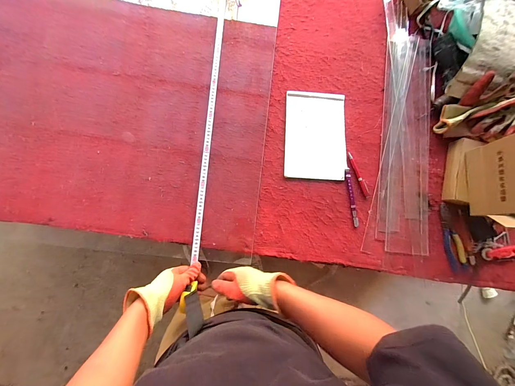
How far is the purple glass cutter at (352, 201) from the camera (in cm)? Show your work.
Opposite edges: (346, 168), (356, 228)
Physical size parallel to the image plane ≈ 17.4 cm
Size in the image = √((356 - 346)² + (228 - 168)²) = 61 px
Focal length ≈ 230 px
Distance from the camera = focal length · physical size / size in the image = 230 · 17.4 / 61 = 65.6 cm
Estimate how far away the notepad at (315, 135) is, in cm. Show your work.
Opposite edges: (315, 92), (315, 179)
Physical size parallel to the image plane ≈ 25.3 cm
Size in the image = 179 - 92 = 87 px
Distance from the camera = focal length · physical size / size in the image = 230 · 25.3 / 87 = 66.9 cm
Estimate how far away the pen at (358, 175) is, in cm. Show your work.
Opposite edges: (347, 151), (368, 197)
Physical size parallel to the image plane ≈ 14.5 cm
Size in the image = √((368 - 347)² + (197 - 151)²) = 51 px
Distance from the camera = focal length · physical size / size in the image = 230 · 14.5 / 51 = 65.4 cm
